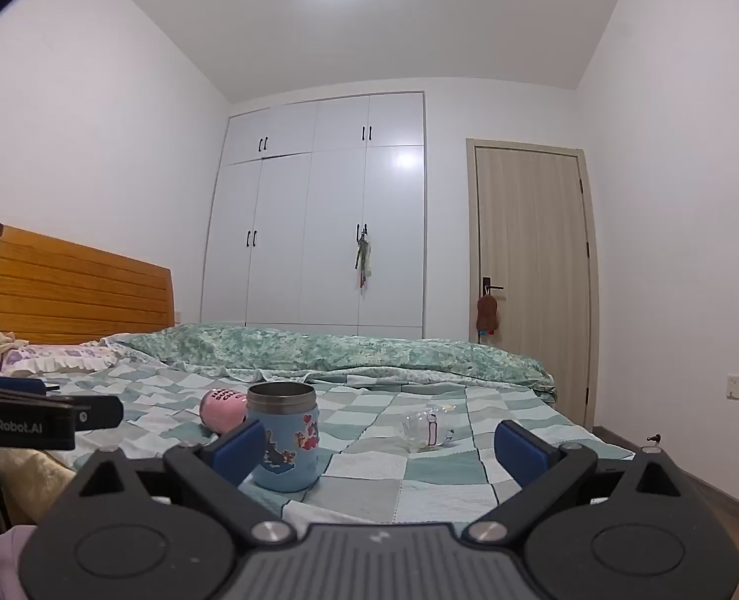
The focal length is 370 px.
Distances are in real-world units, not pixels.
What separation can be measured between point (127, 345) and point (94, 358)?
0.772ft

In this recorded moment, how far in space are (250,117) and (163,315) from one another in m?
1.85

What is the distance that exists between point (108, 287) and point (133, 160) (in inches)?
33.72

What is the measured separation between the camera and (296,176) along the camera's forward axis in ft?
8.78

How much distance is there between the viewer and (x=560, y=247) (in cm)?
227.4

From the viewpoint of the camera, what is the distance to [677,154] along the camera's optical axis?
121.2 cm

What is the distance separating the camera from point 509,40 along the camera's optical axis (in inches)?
80.15

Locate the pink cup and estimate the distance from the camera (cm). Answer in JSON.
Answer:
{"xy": [222, 409], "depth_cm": 52.1}

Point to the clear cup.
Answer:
[426,429]

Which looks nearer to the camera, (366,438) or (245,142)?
(366,438)

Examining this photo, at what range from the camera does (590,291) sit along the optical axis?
2.20 meters

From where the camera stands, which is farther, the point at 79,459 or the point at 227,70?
the point at 227,70

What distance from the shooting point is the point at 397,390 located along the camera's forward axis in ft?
3.65

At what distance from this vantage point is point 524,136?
2405mm

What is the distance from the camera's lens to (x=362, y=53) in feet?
7.79

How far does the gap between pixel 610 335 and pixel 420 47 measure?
2441 millimetres

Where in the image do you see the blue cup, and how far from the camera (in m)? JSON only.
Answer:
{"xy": [284, 436], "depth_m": 0.353}

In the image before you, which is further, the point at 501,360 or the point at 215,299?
the point at 215,299

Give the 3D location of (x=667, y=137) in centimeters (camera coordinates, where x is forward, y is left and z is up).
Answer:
(126.2, -146.5, 87.5)

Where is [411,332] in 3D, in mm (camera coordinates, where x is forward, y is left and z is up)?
(2387, -274, -213)
